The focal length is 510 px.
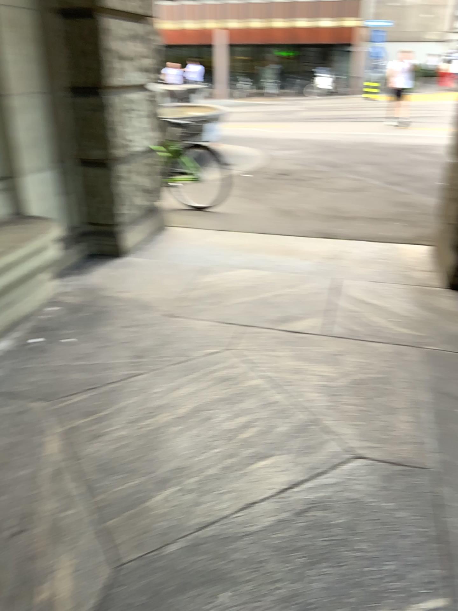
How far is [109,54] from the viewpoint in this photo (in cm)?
368

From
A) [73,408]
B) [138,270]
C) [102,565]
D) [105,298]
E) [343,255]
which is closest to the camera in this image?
[102,565]

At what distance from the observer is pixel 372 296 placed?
3.47 m

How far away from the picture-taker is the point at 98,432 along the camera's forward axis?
2.18 meters

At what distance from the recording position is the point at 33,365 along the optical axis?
8.68ft

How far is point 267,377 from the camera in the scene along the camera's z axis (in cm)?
257

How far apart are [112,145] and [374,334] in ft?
7.99

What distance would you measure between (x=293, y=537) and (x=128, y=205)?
10.2 ft

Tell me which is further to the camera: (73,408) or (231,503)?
(73,408)

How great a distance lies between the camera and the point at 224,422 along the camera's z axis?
2.25m

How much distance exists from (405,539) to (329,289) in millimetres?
2085

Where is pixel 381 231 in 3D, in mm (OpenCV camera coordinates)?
(1439, -630, 4785)

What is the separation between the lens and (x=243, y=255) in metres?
4.25

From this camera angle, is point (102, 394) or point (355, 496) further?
point (102, 394)

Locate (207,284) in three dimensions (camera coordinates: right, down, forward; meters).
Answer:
(-0.15, -0.11, 3.66)

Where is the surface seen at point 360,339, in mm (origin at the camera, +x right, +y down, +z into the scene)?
(756, 229, 2922)

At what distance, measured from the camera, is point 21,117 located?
3.42 metres

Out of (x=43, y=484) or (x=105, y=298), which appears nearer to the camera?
(x=43, y=484)

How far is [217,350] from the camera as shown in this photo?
2.81 metres

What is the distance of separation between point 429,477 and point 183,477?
935 millimetres

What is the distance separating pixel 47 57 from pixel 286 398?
2.76 meters

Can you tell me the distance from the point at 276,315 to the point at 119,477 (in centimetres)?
157

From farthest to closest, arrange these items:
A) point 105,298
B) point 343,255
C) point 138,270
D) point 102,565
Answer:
1. point 343,255
2. point 138,270
3. point 105,298
4. point 102,565
